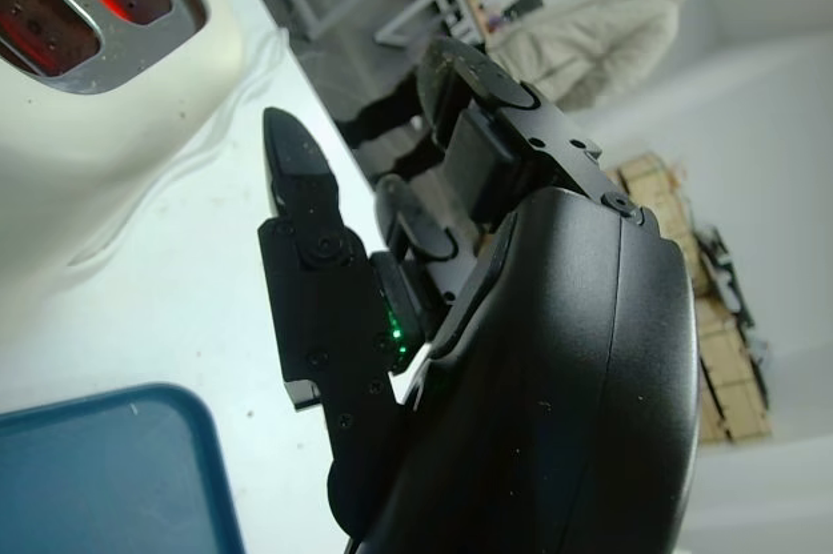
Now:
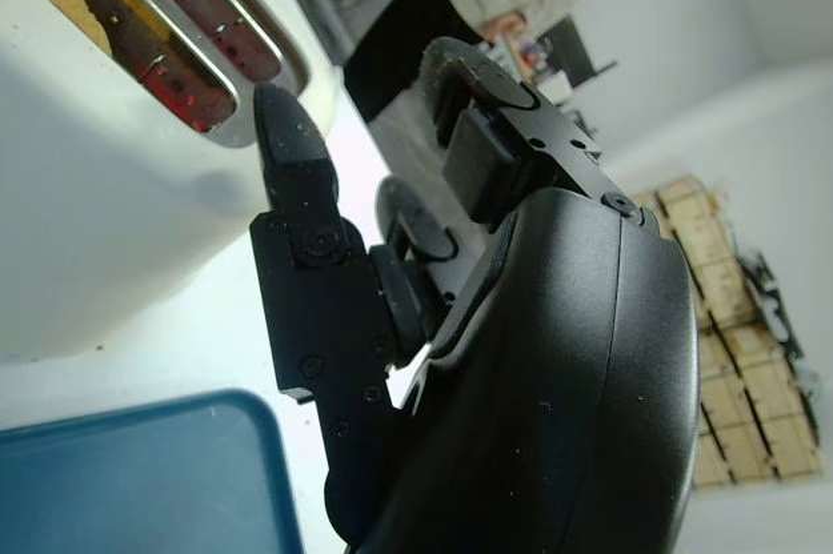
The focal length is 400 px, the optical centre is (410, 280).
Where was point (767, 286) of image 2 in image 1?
[721, 260]
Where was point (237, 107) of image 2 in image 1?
[102, 46]
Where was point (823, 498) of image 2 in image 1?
[772, 459]
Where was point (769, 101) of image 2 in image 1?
[728, 80]
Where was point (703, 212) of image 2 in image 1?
[662, 189]
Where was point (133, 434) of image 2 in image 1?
[36, 438]
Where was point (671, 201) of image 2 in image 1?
[632, 178]
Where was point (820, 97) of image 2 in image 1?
[776, 76]
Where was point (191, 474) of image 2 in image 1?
[109, 478]
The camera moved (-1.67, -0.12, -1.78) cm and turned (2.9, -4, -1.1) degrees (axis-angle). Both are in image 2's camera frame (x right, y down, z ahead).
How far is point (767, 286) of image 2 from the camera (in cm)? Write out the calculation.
Match in image 1: (721, 260)
Lens distortion: small
Without the rotation = (721, 260) rotated by (-2.9, 4, 1.1) degrees = (768, 286)
Disparity in x = 768 − 767 = 1 px, too small to triangulate
Depth by eye ≈ 228.8 cm
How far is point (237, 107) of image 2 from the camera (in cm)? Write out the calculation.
Match in image 1: (102, 46)
Lens distortion: small
Without the rotation = (102, 46) rotated by (-2.9, 4, 1.1) degrees = (156, 78)
Disparity in x = 156 − 237 = -81 px
Pixels from centre = 156 − 410 = -254 px
Depth = (focal length × move right − pixels from centre × move ahead) ÷ disparity = (400 × (-1.67) − (-254) × (-1.78)) ÷ (-81) = (-668 − 452.12) ÷ (-81) = -1120.12 ÷ (-81) = 13.8 cm
